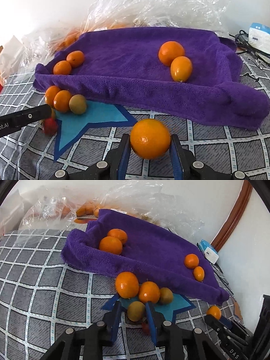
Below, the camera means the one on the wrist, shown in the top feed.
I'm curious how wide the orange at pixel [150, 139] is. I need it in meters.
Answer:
0.03 meters
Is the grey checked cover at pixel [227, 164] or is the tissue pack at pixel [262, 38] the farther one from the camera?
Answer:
The tissue pack
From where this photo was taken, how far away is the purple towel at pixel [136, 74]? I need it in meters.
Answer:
0.22 meters
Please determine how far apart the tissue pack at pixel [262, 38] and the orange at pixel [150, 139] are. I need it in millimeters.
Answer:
383 millimeters
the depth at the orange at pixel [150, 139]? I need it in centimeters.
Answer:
10 centimeters
